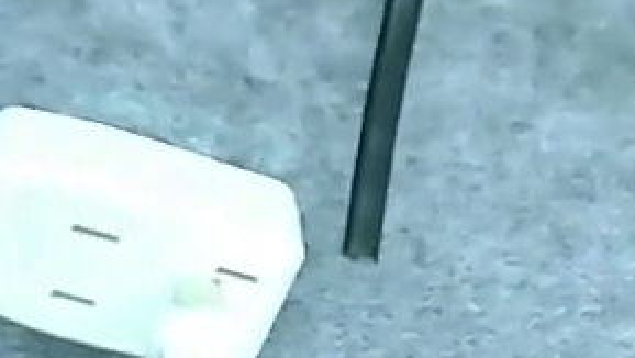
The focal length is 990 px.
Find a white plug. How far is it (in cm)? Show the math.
Position in the image: (82, 218)
Edge pixels: (75, 341), (134, 134)
Size in the image = sqrt((134 - 75)^2 + (341 - 134)^2) = 215 px
Physical size: about 3.2 cm
Distance = focal length * physical size / size in the image = 990 * 3.2 / 215 = 14.7 cm
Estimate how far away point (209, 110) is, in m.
0.146
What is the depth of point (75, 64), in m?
0.141
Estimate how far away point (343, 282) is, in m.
0.168
